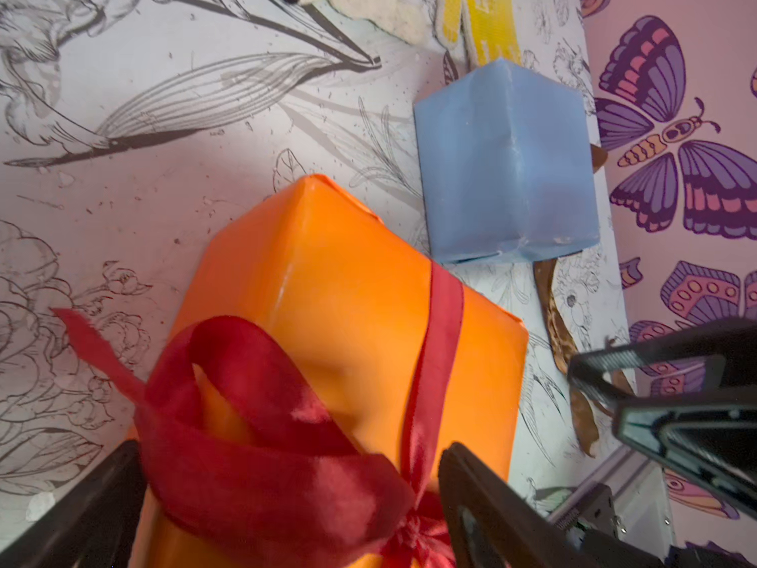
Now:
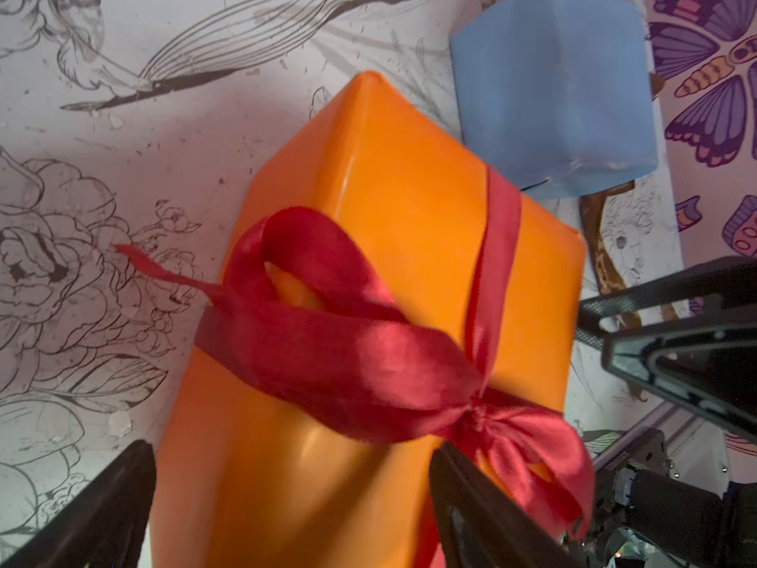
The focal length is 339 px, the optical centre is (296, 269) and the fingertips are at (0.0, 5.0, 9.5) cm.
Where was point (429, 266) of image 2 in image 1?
[367, 373]
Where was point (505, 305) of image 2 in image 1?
[444, 405]
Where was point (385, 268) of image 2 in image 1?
[320, 382]
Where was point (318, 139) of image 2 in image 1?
[264, 235]
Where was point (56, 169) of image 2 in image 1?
out of view
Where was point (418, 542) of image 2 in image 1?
out of view
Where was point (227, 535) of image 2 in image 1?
out of view
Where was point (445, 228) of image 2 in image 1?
[385, 333]
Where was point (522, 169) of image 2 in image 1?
[477, 239]
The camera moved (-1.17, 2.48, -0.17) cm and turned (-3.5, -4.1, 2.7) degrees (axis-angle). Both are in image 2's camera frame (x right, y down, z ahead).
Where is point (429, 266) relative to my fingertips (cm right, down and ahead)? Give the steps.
Same point in image 1: (367, 373)
Lens distortion: small
Corrected for the turn = (367, 373) rotated by (3.5, 4.1, -2.7) degrees = (396, 348)
Shift in y = 348 - 266 = 82 px
Pixels from centre = 348 - 269 = 79 px
Depth = (focal length · move down - pixels from centre · move ahead) / shift = (339 · 2.48 - 79 · (-0.17)) / 82 = (840.72 - (-13.43)) / 82 = 854.15 / 82 = 10.4 cm
Right of the camera = (x - centre x) · depth / focal length = (429 - 296) · 10.4 / 339 = 4.1 cm
Down from the camera = (y - centre y) · depth / focal length = (266 - 269) · 10.4 / 339 = -0.1 cm
Offset = (right, down, depth) - fingertips = (4.1, -0.1, 10.4) - (0.0, 5.0, 9.5) = (4.1, -5.1, 0.9) cm
If I closed now, would that point be between the fingertips? no
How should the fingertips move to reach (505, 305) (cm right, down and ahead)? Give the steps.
Same point in image 1: (444, 405)
Lens distortion: small, but non-square pixels can throw off triangulation
Depth ≈ 12.9 cm
Right of the camera = (x - centre x) · depth / focal length = (505 - 296) · 12.9 / 339 = 8.0 cm
Down from the camera = (y - centre y) · depth / focal length = (305 - 269) · 12.9 / 339 = 1.4 cm
Offset = (right, down, depth) - fingertips = (8.0, 1.4, 12.9) - (0.0, 5.0, 9.5) = (8.0, -3.6, 3.4) cm
If I closed now, would that point be between the fingertips? no
